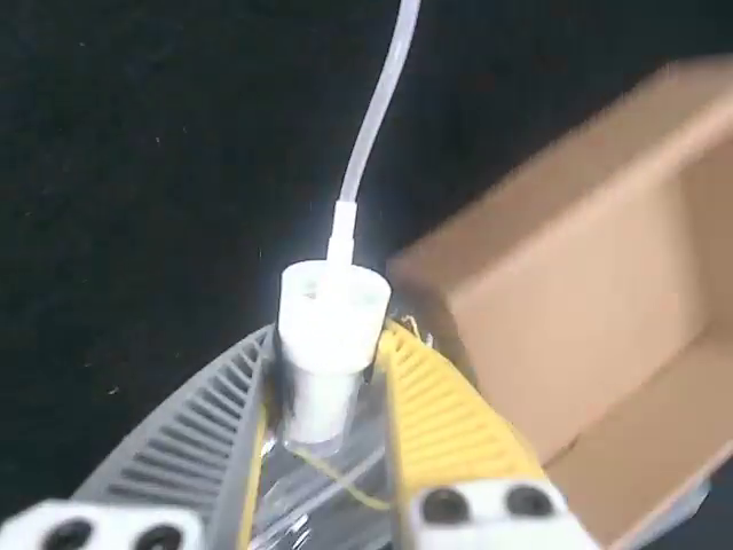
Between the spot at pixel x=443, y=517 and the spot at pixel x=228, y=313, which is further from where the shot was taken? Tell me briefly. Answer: Farther: the spot at pixel x=228, y=313
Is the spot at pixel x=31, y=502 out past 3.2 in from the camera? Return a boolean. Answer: True
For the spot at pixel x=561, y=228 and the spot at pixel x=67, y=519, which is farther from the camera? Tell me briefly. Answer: Probably the spot at pixel x=561, y=228.
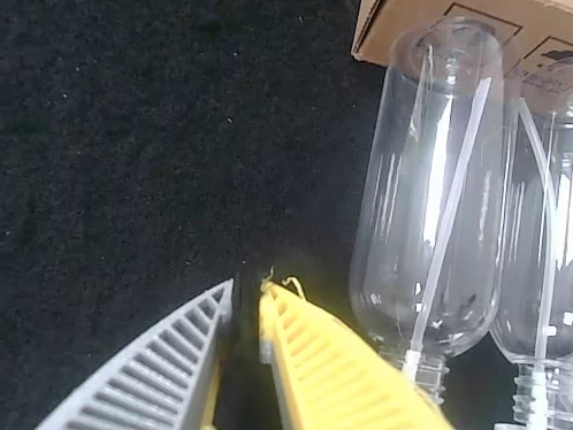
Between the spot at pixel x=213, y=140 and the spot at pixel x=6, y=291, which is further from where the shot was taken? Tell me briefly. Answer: Farther: the spot at pixel x=213, y=140
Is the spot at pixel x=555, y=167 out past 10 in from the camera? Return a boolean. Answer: False
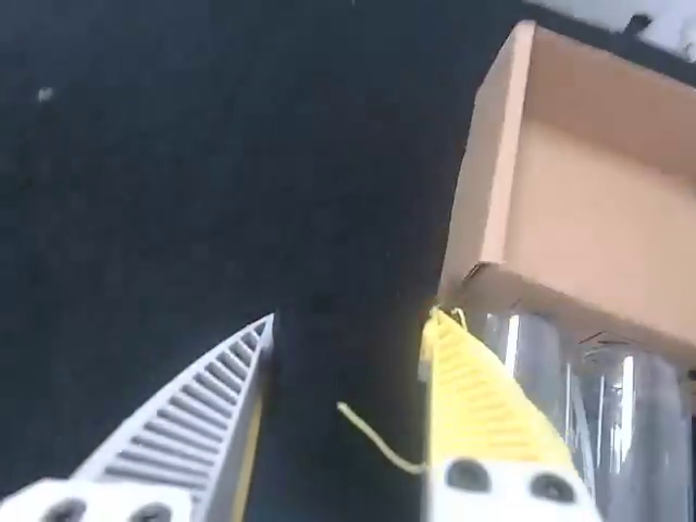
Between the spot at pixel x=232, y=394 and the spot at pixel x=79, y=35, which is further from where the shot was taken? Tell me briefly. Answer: Farther: the spot at pixel x=79, y=35
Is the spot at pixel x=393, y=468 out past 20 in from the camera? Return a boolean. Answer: False
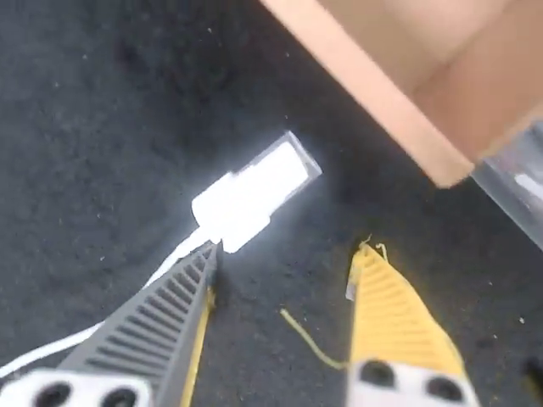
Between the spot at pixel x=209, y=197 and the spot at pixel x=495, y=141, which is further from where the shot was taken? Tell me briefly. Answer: Farther: the spot at pixel x=209, y=197
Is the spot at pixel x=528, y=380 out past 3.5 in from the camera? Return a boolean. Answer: True
